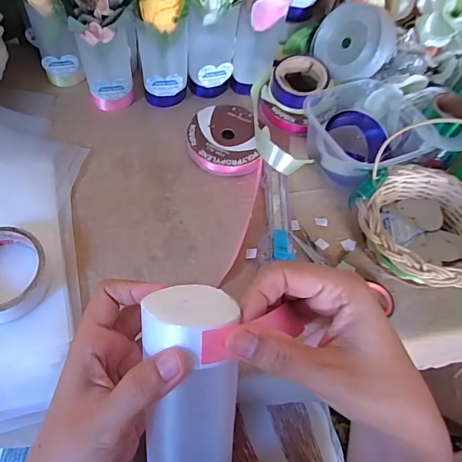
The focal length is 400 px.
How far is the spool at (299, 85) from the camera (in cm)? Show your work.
Opposite edges: (270, 82), (329, 82)
Physical size ≈ 6.9 cm
Size in the image = 329 − 270 = 59 px
Distance = focal length × physical size / size in the image = 400 × 6.9 / 59 = 46.8 cm
